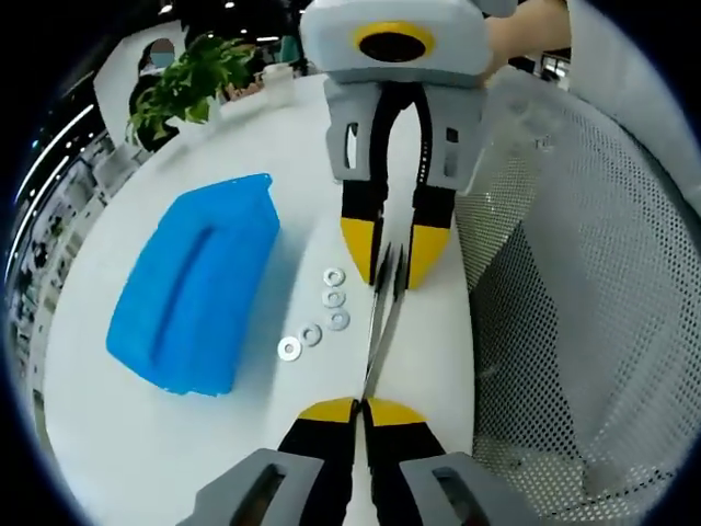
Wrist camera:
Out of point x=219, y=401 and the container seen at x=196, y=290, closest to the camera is point x=219, y=401.
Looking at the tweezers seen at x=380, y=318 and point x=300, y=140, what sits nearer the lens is the tweezers seen at x=380, y=318.
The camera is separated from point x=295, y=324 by 15.0 centimeters.
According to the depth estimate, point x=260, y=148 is 31.4 centimeters from the camera.
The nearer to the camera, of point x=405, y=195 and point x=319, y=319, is point x=319, y=319.
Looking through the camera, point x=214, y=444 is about 10.5 centimeters away.
